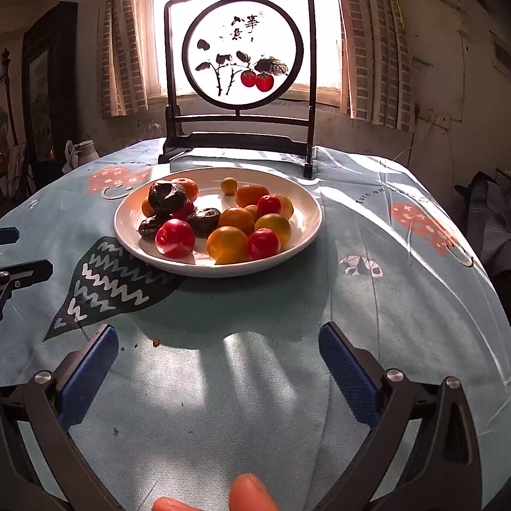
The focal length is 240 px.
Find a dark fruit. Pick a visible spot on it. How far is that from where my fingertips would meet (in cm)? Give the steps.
Where the fingertips would meet: at (222, 323), depth ≈ 12.9 cm
Dark fruit: at (167, 197), depth ≈ 26.2 cm
Forward = object depth - fingertip depth = 26.2 - 12.9 = 13.3 cm
Right of the fingertips ≈ -6.0 cm
Down from the fingertips ≈ -10.3 cm
Straight-line distance = sqrt(forward^2 + right^2 + down^2) = sqrt(13.3^2 + (-6.0)^2 + (-10.3)^2) = 17.9 cm
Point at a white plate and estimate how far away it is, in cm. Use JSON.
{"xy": [305, 222], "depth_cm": 28.5}
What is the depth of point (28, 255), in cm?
27.8
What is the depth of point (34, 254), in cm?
27.9
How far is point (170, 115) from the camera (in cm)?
52.5
